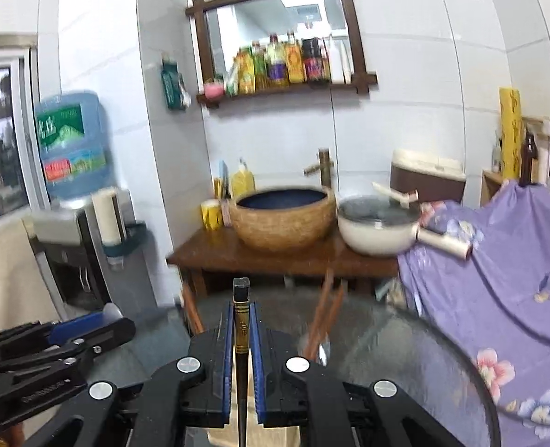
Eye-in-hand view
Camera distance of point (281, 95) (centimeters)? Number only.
113.9
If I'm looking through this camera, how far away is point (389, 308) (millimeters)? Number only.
609
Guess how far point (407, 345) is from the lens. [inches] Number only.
19.1
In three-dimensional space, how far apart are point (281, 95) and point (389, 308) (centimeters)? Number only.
94.1
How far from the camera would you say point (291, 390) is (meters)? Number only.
0.070
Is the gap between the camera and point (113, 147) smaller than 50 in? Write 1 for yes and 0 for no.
1
